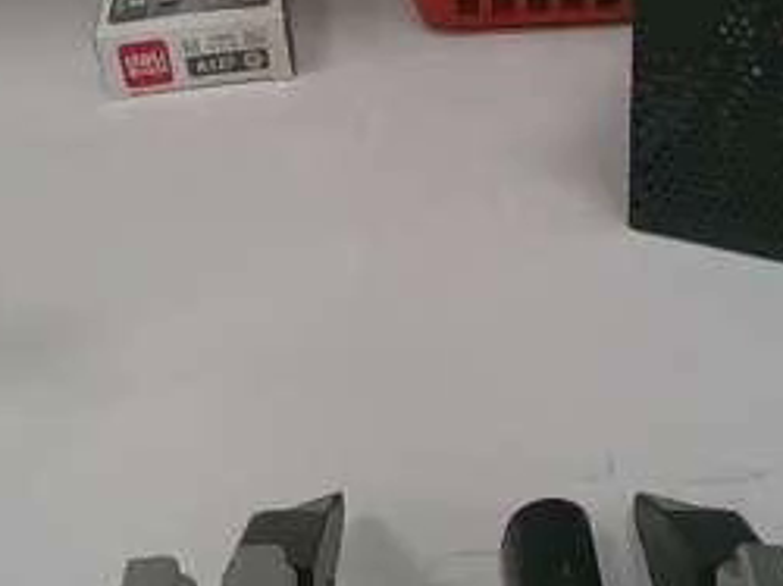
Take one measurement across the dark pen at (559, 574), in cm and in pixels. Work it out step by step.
Real size ≈ 1.6 cm
Edges: (502, 584), (598, 568)
Apparent size = √((598 − 502)² + (584 − 568)²) = 97 px
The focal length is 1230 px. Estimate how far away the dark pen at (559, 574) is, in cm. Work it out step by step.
Distance from the camera = focal length × real size / apparent size = 1230 × 1.6 / 97 = 20.3 cm
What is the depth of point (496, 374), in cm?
26.4
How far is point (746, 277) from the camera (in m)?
0.285
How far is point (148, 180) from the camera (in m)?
0.337
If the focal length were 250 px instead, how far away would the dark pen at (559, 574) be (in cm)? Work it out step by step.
Distance from the camera = focal length × real size / apparent size = 250 × 1.6 / 97 = 4.1 cm
